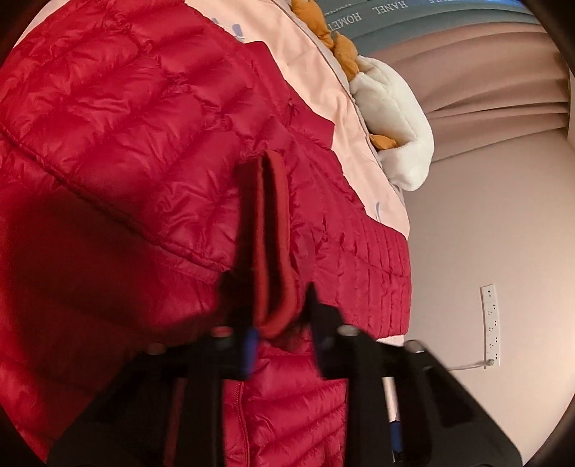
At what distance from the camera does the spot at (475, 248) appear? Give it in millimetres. 856 millimetres
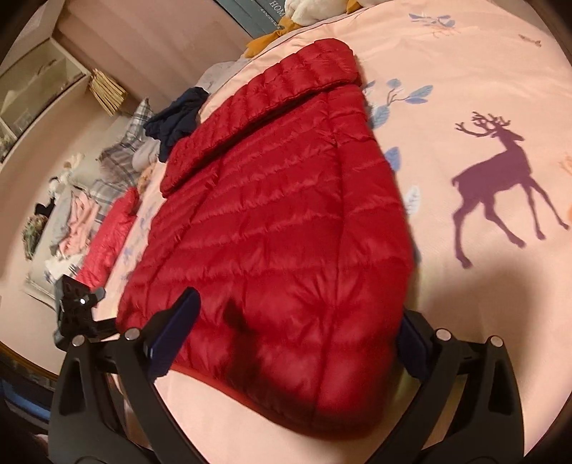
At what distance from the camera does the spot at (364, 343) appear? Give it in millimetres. 77 millimetres
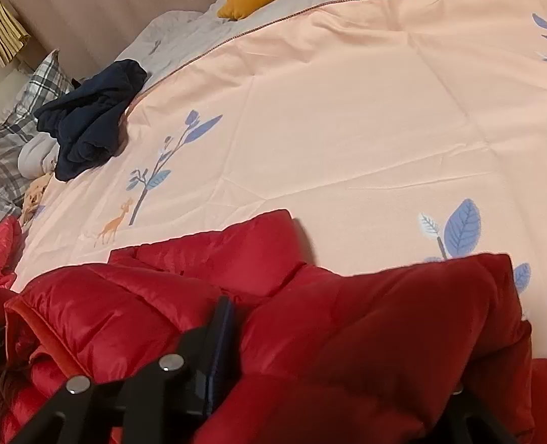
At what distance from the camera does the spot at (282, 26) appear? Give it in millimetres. 387 millimetres
